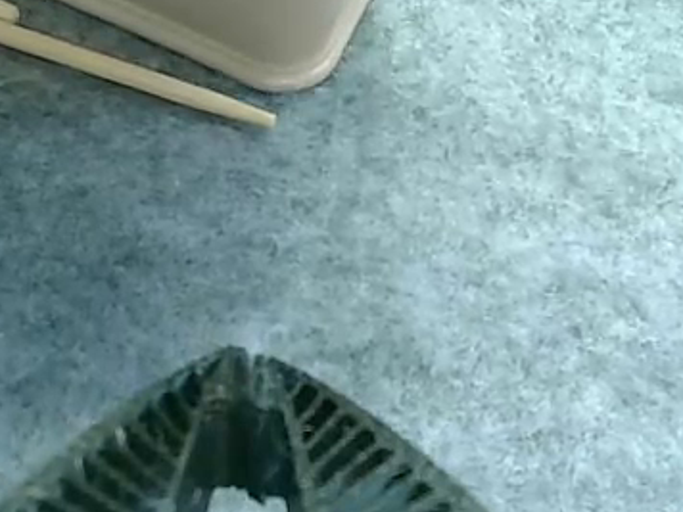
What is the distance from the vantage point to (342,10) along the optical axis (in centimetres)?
22.6

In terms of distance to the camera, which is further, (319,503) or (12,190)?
(12,190)

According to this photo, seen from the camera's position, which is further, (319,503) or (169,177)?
(169,177)

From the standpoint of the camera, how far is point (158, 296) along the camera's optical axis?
19.1 centimetres

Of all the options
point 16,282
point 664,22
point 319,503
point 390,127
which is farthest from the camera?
point 664,22

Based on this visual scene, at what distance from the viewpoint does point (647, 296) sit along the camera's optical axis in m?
0.22

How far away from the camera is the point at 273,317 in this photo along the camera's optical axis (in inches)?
7.67

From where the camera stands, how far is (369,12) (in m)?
0.25

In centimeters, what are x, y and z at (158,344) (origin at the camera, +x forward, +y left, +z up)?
(18.5, 3.9, -1.9)

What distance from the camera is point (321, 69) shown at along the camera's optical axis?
229 mm

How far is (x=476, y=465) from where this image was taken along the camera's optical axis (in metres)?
0.19

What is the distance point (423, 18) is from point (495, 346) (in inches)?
4.10

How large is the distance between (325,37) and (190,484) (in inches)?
5.78

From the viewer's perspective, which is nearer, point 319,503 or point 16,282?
point 319,503

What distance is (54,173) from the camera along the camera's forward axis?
199mm

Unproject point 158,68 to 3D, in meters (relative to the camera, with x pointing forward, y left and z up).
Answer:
(0.223, 0.048, 0.049)

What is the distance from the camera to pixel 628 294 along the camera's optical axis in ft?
0.72

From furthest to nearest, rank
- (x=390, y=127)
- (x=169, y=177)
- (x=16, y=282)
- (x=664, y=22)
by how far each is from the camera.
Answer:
1. (x=664, y=22)
2. (x=390, y=127)
3. (x=169, y=177)
4. (x=16, y=282)

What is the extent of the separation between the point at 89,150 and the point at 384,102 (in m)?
0.08

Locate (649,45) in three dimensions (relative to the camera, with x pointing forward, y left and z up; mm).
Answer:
(270, -95, 66)

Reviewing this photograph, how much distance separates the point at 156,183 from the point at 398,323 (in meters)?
0.07

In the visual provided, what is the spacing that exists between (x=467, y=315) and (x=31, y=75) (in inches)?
4.83
